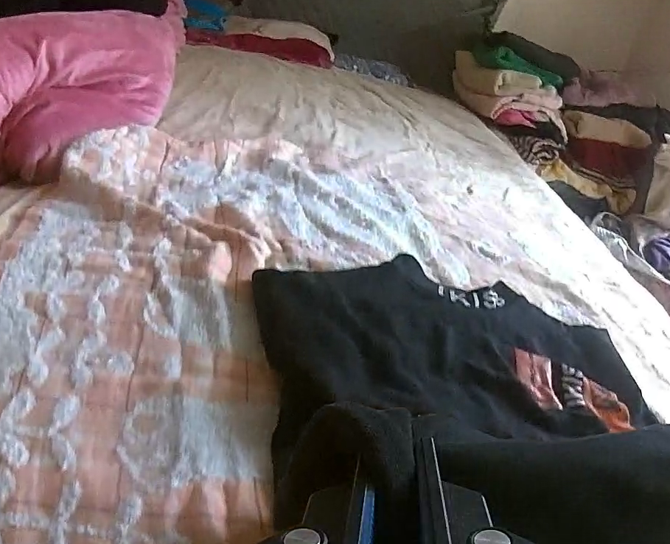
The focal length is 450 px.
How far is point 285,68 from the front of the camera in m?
1.422

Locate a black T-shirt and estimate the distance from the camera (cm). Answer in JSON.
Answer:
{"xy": [394, 333], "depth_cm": 35.3}

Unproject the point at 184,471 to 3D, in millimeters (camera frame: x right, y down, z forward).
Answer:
(-84, 103, 219)

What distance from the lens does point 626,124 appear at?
1.673 m

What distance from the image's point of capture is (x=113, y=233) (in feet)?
1.270

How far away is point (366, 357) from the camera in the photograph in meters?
0.319

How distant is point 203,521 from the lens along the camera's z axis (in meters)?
0.198

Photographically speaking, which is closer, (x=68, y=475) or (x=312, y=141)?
(x=68, y=475)

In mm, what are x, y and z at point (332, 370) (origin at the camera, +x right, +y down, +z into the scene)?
(-2, 64, 294)

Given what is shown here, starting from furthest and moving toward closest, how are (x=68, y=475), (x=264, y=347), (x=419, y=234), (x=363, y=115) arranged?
(x=363, y=115) > (x=419, y=234) > (x=264, y=347) > (x=68, y=475)

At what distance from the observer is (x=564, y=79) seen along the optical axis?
5.407 ft

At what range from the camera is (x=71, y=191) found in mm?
427

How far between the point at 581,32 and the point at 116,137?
2600 millimetres

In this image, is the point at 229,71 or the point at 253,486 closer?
the point at 253,486

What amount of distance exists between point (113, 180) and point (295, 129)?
434 millimetres

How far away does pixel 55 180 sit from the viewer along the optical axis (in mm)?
456

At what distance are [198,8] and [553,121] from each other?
4.771 ft

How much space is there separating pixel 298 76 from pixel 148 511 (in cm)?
135.5
